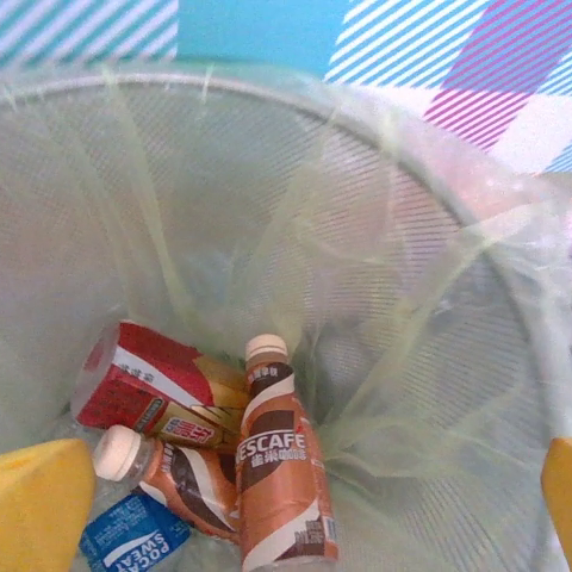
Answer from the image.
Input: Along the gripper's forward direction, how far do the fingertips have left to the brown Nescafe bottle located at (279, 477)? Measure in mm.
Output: 132 millimeters ahead.
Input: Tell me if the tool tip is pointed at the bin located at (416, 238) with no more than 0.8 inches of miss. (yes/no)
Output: no
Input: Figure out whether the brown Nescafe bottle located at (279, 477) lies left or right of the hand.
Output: My answer: left.
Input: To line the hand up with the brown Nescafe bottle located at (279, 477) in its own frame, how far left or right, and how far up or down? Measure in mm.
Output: Move the gripper 21 millimeters to the left and 151 millimeters down.
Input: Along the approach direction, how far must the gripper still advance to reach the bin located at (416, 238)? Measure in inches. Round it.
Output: I'd say 6 inches.
